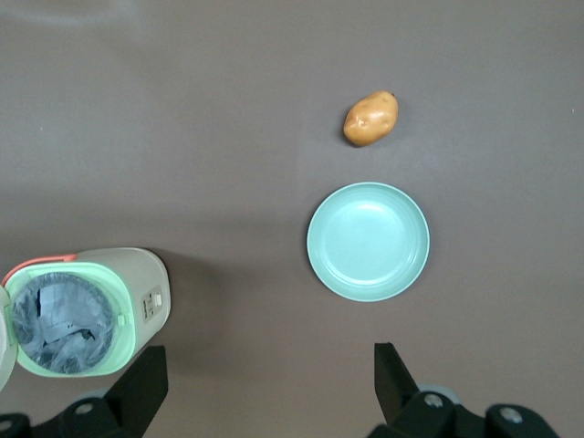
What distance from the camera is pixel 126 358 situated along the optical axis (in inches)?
18.55

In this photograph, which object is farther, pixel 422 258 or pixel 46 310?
pixel 422 258

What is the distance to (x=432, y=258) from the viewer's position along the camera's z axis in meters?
0.595

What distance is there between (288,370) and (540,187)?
53.1 centimetres

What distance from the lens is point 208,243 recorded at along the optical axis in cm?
61.7

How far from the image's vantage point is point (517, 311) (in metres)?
0.595

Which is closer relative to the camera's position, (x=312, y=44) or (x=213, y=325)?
(x=312, y=44)

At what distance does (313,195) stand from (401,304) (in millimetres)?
241

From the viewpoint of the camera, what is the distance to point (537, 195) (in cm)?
57.3

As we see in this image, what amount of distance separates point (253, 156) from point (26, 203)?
42.5 cm

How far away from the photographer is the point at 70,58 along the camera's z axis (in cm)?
60.1

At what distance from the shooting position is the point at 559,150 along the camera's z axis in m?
0.564

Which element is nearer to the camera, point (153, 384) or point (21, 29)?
point (153, 384)

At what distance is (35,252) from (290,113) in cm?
53.0

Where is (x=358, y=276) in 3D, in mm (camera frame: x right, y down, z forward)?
(105, 96, 598)

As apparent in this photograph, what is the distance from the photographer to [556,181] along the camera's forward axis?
0.569 metres

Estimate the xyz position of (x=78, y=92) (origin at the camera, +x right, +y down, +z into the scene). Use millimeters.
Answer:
(-379, -221, 606)

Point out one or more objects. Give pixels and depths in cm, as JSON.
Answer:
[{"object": "rice cooker", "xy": [87, 311], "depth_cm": 45.8}, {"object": "small button panel", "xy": [153, 307], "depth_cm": 54.0}]
